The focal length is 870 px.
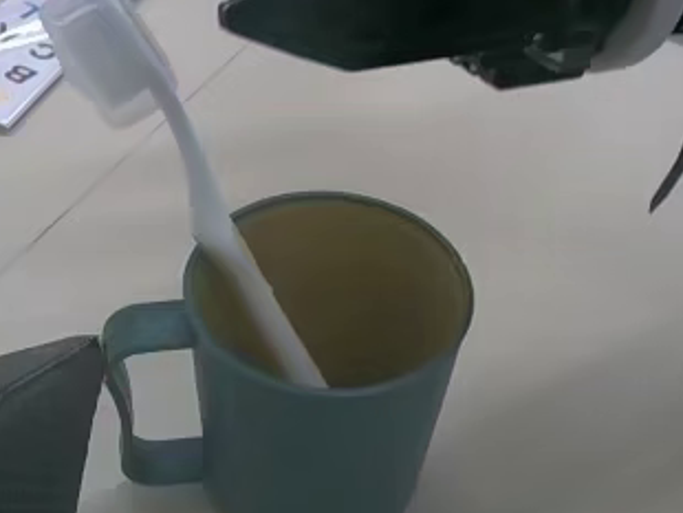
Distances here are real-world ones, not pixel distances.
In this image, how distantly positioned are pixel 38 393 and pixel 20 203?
0.35 meters

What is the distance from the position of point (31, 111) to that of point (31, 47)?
49 mm

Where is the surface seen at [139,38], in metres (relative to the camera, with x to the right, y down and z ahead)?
(-0.050, -0.053, 0.217)

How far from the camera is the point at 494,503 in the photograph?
0.30 metres

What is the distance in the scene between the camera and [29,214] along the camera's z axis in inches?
15.95

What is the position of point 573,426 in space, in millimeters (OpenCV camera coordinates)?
(87, 64, 323)

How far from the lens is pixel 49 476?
0.08m

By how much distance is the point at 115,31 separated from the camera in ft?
0.70

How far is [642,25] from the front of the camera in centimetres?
21.5

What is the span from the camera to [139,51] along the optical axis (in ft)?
0.71

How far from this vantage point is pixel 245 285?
0.25 meters

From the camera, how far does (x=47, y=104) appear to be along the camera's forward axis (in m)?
0.47

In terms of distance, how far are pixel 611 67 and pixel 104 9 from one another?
0.416ft

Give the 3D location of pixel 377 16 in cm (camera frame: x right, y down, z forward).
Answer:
(0.8, -5.0, 18.4)

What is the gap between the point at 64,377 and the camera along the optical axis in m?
0.09

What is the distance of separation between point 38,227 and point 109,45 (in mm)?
205
